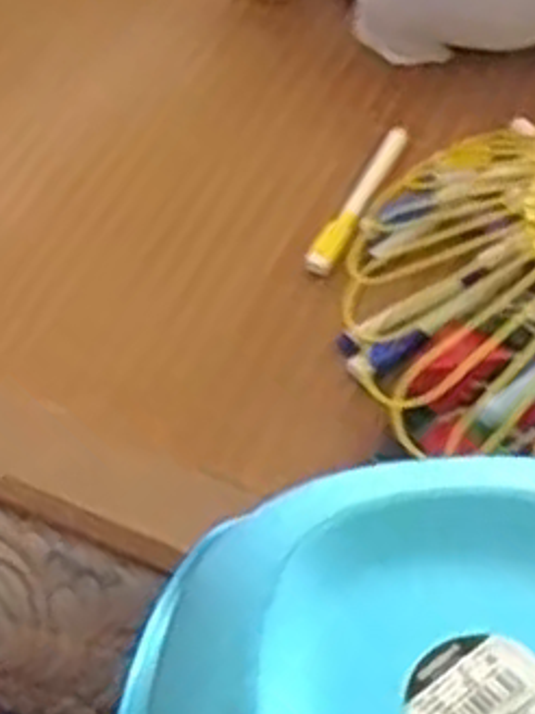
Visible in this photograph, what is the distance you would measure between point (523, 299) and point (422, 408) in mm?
66

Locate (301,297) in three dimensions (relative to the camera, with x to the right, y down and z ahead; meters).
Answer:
(0.017, -0.031, 0.658)

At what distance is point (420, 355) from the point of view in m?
0.601

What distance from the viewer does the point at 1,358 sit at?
0.622 m

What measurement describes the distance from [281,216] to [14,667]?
10.80 inches

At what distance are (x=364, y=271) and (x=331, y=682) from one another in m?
0.302

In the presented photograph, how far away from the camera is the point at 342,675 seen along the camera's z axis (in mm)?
386

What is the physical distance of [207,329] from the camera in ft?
2.110

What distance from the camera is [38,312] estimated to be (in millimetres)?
645

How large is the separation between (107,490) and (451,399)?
0.529 ft

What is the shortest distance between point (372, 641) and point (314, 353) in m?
0.256

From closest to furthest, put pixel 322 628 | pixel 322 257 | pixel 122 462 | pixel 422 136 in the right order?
pixel 322 628 → pixel 122 462 → pixel 322 257 → pixel 422 136

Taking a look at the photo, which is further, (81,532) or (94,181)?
(94,181)

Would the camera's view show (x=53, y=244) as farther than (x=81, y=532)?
Yes

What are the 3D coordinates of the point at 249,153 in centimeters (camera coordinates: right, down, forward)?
(-1.1, -11.5, 71.3)

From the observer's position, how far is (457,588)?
1.329 ft

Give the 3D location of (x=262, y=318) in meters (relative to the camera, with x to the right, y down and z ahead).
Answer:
(-0.003, -0.020, 0.649)

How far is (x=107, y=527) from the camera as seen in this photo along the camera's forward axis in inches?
22.72

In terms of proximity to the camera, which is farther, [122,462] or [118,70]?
[118,70]

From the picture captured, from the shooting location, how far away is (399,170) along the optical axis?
0.704 m

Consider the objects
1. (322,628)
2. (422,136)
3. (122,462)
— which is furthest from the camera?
(422,136)

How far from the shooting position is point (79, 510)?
57.6cm

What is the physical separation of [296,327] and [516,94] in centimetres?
22.3
